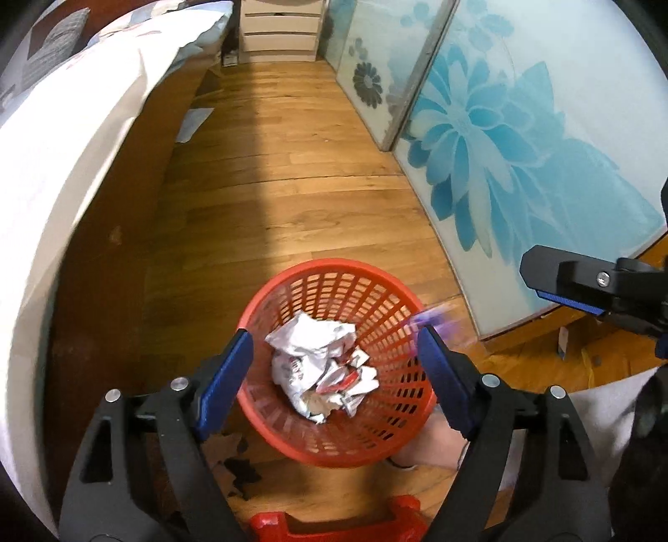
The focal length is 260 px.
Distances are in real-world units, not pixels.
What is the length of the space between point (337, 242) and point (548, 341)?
81.4 cm

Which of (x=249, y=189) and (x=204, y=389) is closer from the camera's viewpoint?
(x=204, y=389)

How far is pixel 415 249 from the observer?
0.710 meters

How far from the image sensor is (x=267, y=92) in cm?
97.7

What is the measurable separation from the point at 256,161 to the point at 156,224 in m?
0.368

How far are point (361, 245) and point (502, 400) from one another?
2.054ft

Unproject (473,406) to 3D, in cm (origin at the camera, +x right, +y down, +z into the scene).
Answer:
(4.4, 4.3, 6.5)

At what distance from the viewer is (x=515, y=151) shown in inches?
16.45

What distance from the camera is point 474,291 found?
625 millimetres

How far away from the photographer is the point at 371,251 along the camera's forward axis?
2.219 ft

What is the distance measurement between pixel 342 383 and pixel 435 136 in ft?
2.311

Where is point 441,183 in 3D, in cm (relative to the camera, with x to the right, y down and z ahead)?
(31.6, -25.6, 68.2)

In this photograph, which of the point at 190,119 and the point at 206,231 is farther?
the point at 190,119

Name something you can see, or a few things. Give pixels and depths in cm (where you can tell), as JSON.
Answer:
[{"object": "red basket", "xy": [292, 434], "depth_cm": 28.8}, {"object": "bed", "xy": [62, 166]}, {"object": "wood floor", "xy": [292, 187], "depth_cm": 72.3}, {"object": "blue flower", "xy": [501, 138], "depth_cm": 44.2}]

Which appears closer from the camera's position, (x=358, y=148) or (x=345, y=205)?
(x=345, y=205)

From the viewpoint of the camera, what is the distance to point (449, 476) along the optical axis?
1.438ft

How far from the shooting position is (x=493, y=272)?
0.555 m

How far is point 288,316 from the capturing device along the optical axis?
16.78 inches
